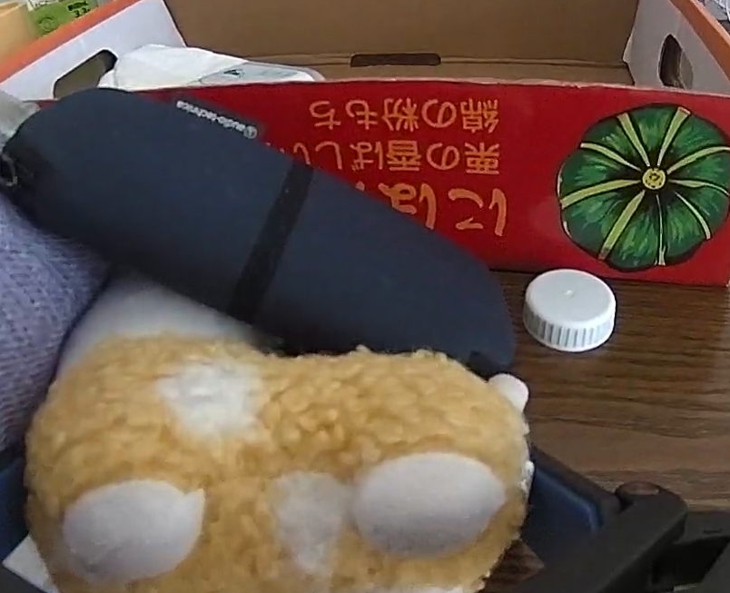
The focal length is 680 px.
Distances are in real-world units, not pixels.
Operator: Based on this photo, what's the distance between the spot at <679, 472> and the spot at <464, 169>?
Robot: 111 mm
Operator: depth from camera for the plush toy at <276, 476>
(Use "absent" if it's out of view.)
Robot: 111 mm
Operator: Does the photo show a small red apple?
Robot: no
